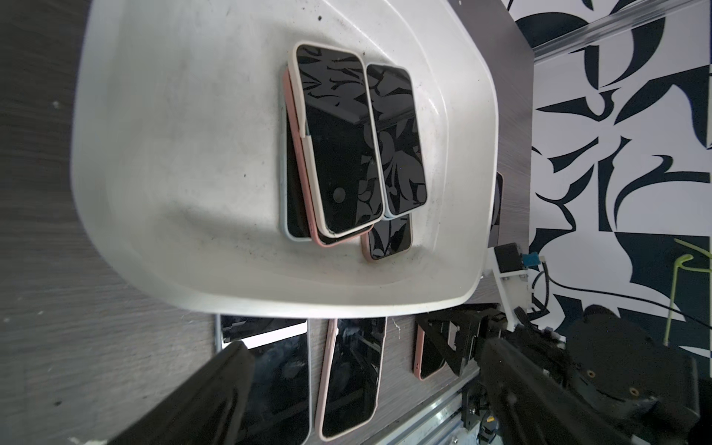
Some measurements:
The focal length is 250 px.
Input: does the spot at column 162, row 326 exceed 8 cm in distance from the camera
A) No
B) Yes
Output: B)
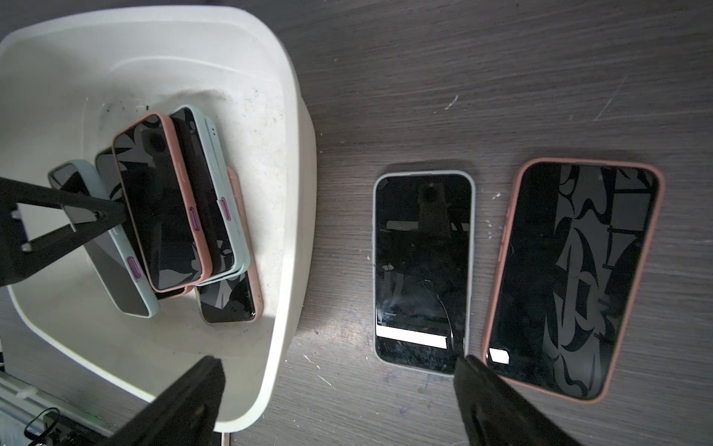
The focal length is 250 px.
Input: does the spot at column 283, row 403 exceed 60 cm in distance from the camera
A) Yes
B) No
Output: B)
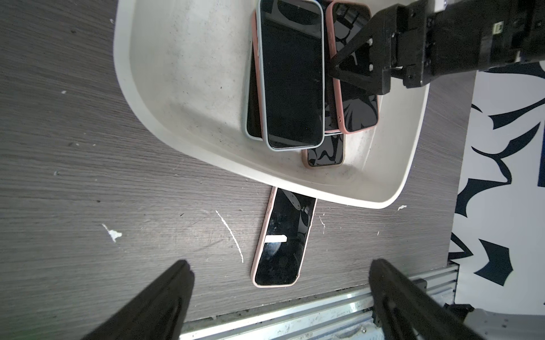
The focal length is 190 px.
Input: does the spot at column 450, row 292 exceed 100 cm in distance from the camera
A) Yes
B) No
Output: B)
